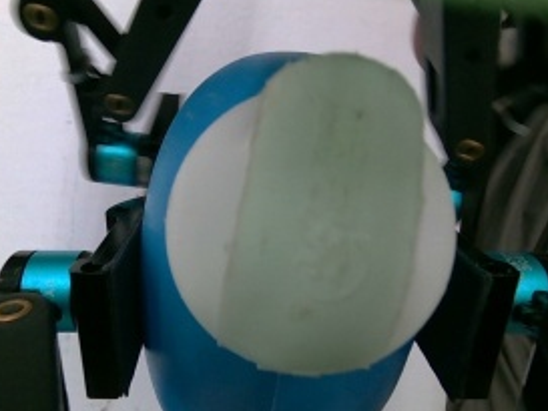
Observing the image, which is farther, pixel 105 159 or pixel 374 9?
pixel 374 9

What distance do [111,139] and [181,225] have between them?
0.067m

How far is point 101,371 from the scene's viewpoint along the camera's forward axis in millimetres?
78

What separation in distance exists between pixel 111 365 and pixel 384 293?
51 millimetres

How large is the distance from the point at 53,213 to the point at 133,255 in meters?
0.281

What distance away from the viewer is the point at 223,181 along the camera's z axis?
2.61 inches

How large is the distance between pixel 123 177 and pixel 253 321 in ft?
0.243

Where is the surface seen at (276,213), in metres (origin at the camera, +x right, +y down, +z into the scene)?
(0.000, 0.001, 0.064)

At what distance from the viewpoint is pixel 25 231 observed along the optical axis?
0.323m

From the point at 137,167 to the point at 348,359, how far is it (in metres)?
0.083

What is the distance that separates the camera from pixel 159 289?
0.267 ft

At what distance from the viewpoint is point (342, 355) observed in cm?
6.8

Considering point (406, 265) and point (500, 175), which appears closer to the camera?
point (406, 265)

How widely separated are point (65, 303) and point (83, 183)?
0.278m

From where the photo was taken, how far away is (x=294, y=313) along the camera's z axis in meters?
0.066

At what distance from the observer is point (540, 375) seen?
0.074m

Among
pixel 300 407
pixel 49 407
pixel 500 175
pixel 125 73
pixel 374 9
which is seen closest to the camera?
pixel 49 407

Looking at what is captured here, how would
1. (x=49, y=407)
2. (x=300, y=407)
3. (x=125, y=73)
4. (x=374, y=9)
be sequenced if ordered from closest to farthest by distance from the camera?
(x=49, y=407) → (x=300, y=407) → (x=125, y=73) → (x=374, y=9)

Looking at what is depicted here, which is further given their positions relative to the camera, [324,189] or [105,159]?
[105,159]

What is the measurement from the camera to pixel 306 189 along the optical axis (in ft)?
0.210

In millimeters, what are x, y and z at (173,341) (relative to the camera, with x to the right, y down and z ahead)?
(-19, 26, 82)

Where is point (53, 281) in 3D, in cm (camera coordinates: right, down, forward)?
(-4.1, 1.4, 7.8)

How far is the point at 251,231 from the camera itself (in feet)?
0.211
